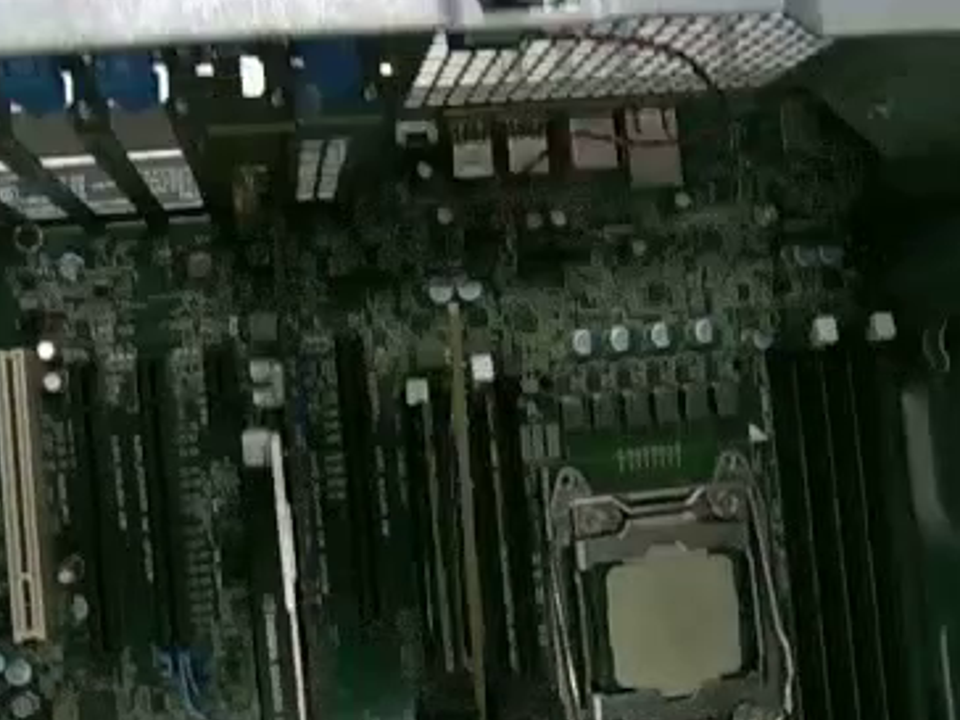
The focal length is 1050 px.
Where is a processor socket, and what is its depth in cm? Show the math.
Position in the image: (665, 621)
Endpoints: (559, 626), (775, 612)
Span in pixels = sqrt((775 - 559)^2 + (626 - 612)^2) = 216 px
Real span ≈ 7.2 cm
Distance from the camera = focal length * real span / span in pixels = 1050 * 7.2 / 216 = 35.0 cm
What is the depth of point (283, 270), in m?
0.332
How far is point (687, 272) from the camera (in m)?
0.349
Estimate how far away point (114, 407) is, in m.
0.322
